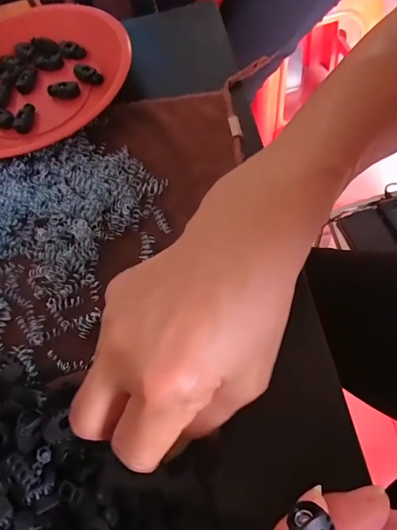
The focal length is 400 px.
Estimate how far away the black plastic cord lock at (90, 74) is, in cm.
36.7
